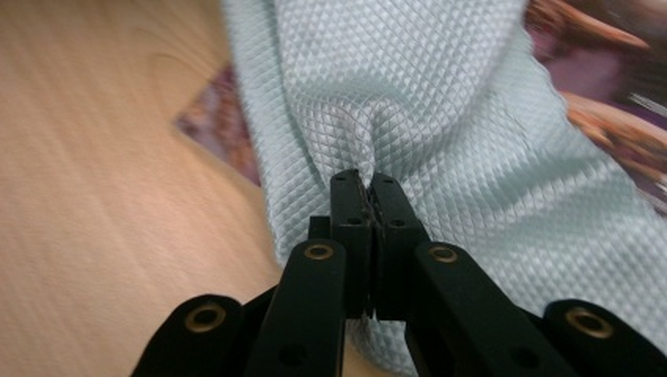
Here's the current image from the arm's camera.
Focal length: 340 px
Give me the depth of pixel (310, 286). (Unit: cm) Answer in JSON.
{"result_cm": 6.2}
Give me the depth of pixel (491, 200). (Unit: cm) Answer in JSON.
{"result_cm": 10.8}
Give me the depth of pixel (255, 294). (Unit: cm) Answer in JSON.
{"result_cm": 11.4}
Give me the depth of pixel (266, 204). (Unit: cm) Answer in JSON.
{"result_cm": 11.0}
